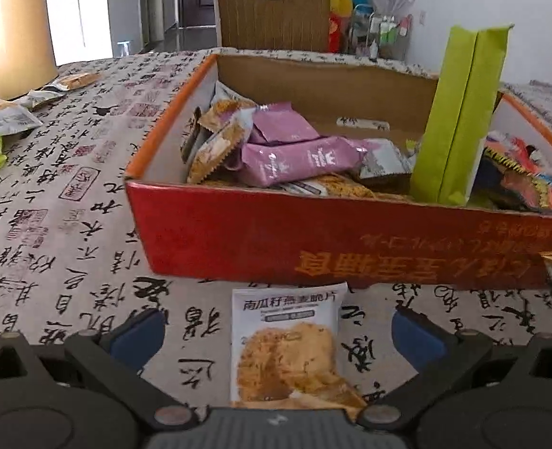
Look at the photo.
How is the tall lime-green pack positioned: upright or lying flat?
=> Upright, leaning slightly
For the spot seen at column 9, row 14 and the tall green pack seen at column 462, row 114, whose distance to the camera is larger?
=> the spot seen at column 9, row 14
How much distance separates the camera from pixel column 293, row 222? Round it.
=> around 0.17 m
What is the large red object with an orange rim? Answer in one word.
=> Box
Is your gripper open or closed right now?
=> Your gripper is open.
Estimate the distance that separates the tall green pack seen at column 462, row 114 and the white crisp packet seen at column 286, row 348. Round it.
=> around 0.17 m
